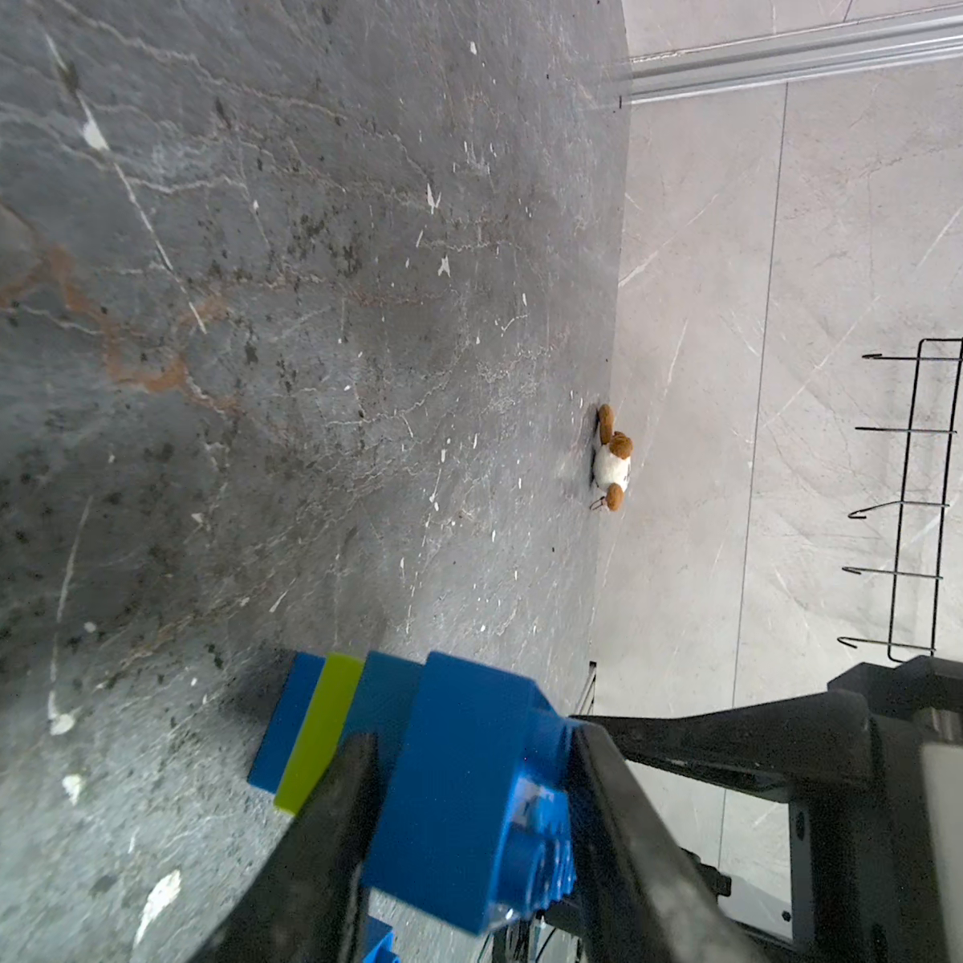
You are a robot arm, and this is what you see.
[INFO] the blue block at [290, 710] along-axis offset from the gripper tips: 37 mm
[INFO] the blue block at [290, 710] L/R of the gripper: Left
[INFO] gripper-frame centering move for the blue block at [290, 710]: 48 mm to the left; 31 mm down
